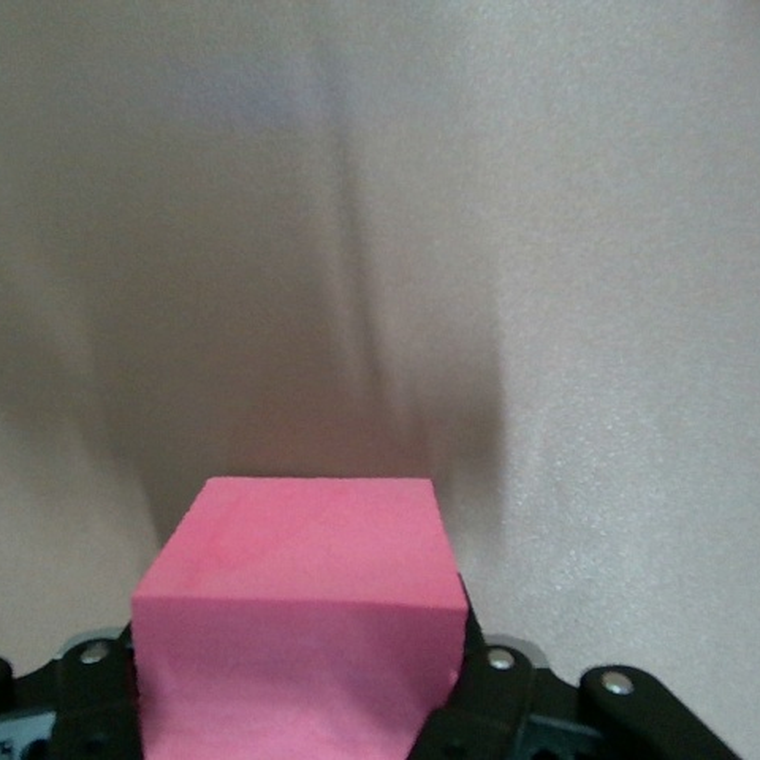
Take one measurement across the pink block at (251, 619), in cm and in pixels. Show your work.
Actual size ≈ 5.8 cm
Edges: (133, 619), (464, 619)
Size in the image = 464 − 133 = 331 px
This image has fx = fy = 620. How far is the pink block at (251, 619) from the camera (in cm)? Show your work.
Depth = focal length × actual size / size in the image = 620 × 5.8 / 331 = 10.9 cm
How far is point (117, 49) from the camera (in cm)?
14.6
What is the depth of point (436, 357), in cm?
15.4
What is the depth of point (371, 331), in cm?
15.4
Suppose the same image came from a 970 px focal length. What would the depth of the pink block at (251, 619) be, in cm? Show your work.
Depth = focal length × actual size / size in the image = 970 × 5.8 / 331 = 17.0 cm
